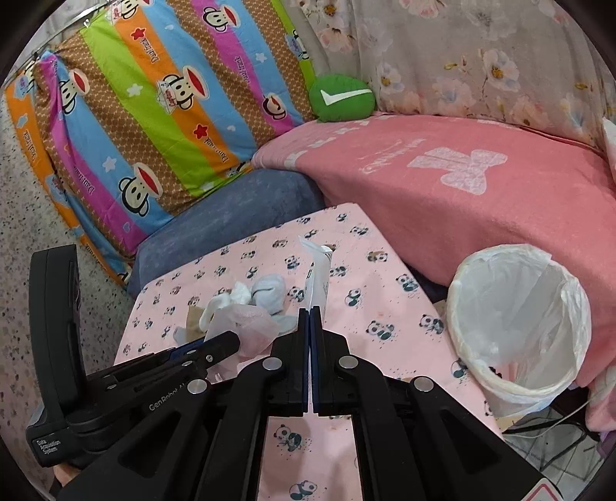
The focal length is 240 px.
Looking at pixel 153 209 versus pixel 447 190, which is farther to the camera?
pixel 153 209

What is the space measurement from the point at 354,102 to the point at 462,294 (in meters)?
1.144

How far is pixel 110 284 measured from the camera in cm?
70.7

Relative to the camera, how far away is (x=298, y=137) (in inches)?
40.23

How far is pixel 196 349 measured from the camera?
0.133 m

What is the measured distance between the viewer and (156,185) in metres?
0.815

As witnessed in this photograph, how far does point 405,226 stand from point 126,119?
1.036 metres

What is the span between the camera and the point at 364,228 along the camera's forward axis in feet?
1.530

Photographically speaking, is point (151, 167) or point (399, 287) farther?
point (151, 167)

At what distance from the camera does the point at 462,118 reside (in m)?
0.724

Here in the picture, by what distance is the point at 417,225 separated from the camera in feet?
1.632

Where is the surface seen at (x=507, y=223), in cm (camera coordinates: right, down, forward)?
(34.4, -6.3, 30.6)

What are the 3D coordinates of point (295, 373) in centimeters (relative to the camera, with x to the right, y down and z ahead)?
(-0.5, 4.2, 8.1)

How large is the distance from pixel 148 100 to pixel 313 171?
73.7cm

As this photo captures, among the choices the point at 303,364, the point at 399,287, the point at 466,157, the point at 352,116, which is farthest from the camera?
the point at 352,116

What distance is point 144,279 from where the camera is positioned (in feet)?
2.125

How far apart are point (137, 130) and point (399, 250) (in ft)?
3.352

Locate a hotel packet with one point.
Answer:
[317,273]
